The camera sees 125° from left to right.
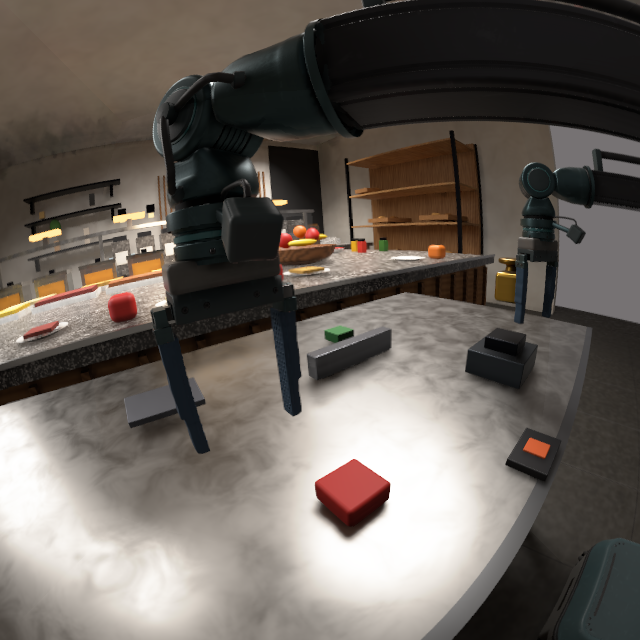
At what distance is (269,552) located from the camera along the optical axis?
215mm

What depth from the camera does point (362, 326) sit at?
2.800 feet

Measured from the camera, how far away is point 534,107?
0.291ft

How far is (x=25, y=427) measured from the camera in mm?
357

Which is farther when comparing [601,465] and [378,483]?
[601,465]

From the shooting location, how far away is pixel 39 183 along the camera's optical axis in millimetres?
3136

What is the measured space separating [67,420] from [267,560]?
1.634 ft

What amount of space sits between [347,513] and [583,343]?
2.493 ft

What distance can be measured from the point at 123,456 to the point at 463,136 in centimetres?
530.6

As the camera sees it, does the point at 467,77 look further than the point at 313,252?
No

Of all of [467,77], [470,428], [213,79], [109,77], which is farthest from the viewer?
[109,77]

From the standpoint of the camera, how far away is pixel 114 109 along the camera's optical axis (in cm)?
272.4

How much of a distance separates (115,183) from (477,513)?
5939 millimetres

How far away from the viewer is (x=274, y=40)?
2.160 metres

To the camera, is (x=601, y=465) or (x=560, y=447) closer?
(x=560, y=447)

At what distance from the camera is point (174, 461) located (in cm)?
34.0

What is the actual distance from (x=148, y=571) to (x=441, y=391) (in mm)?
498

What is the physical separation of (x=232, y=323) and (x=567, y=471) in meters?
1.750

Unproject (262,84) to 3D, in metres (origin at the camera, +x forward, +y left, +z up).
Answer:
(0.114, 0.029, 0.120)

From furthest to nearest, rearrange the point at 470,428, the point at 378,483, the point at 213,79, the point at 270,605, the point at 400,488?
the point at 470,428, the point at 400,488, the point at 378,483, the point at 270,605, the point at 213,79

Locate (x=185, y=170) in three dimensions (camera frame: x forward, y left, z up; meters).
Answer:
(0.156, 0.085, 0.095)

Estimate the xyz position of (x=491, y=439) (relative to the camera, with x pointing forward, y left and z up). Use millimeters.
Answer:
(333, -237, -165)

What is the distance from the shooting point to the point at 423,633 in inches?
4.74
